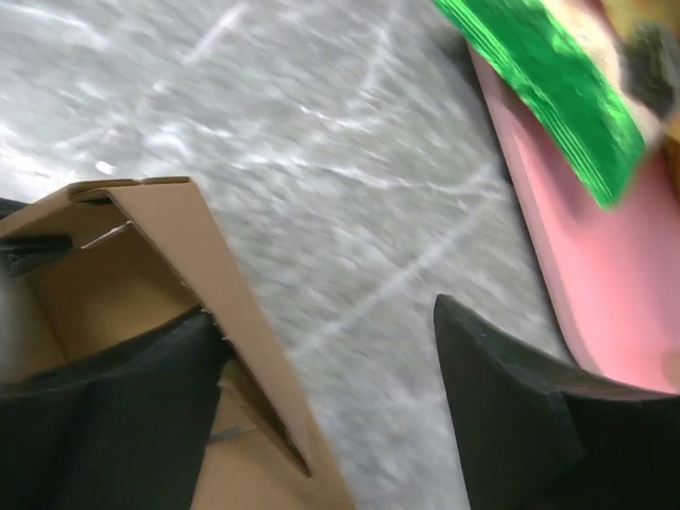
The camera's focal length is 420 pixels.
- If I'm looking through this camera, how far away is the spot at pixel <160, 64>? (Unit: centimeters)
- 23.4 centimeters.
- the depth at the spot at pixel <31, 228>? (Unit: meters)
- Maybe 0.122 meters.
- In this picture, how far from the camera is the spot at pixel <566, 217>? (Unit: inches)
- Maybe 12.2 inches.
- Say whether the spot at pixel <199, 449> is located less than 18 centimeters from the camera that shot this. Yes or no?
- yes
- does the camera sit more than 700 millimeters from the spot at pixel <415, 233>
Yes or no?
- no
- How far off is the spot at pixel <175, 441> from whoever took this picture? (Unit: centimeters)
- I'd estimate 10.0 centimeters.
